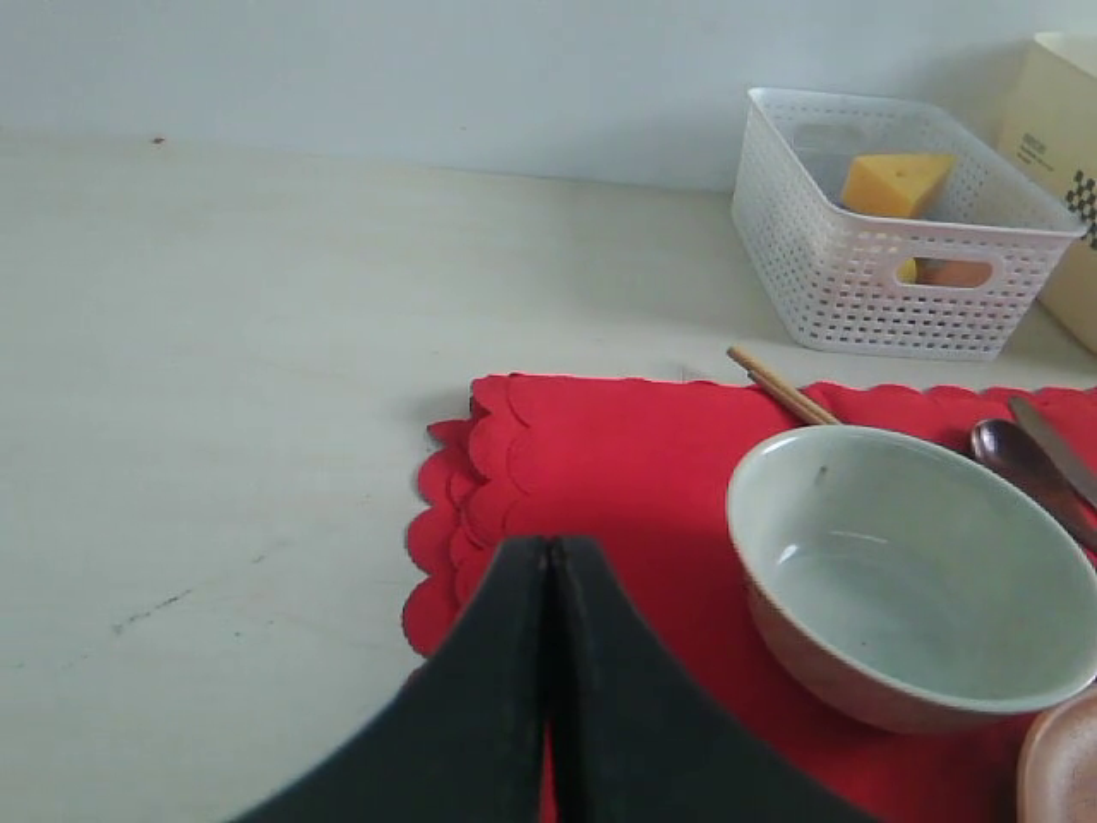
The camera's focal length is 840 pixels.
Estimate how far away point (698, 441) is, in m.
0.407
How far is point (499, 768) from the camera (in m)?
0.065
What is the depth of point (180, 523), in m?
0.344
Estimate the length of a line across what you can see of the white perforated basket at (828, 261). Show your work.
Physical size ≈ 22.2 cm
Opposite edges: (733, 213), (1069, 243)
Size in the image = √((1069 - 733)² + (243 - 213)²) = 337 px
